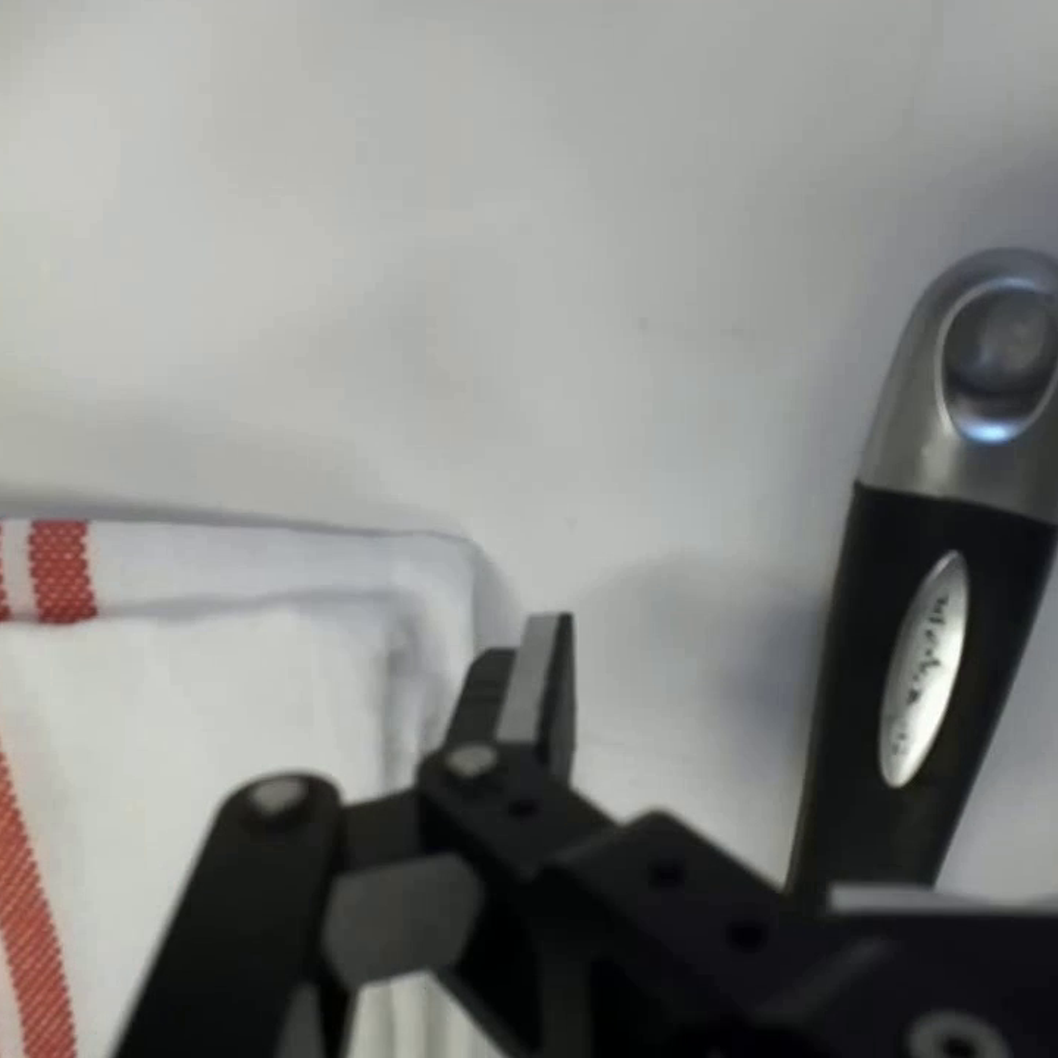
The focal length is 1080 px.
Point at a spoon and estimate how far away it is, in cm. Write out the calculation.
Position in the image: (961, 545)
Endpoints: (840, 559), (1039, 603)
Span in the image = √((1039 - 840)² + (603 - 559)²) = 204 px
Physical span ≈ 3.0 cm
Depth = focal length × physical span / span in the image = 1080 × 3.0 / 204 = 15.9 cm
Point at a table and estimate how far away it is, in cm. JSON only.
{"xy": [309, 293], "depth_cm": 17.7}
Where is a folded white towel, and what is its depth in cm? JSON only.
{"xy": [204, 733], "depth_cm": 17.7}
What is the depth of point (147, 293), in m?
0.184
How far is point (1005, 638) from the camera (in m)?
0.160
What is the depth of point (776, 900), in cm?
9.0
